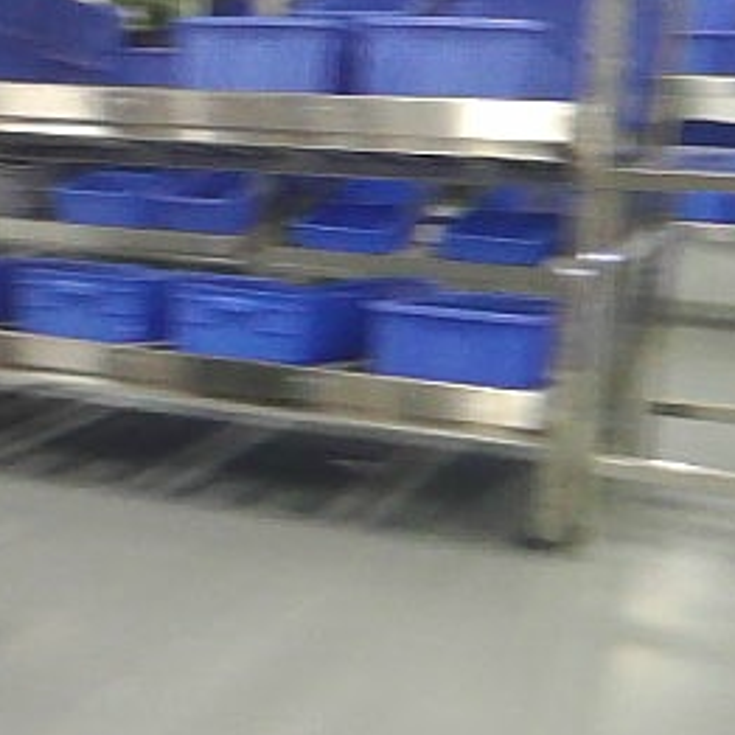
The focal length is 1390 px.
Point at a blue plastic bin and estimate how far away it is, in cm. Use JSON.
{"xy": [444, 335], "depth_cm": 279.7}
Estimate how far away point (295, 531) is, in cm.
303.8
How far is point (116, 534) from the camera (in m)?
3.013
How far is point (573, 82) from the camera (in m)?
2.724
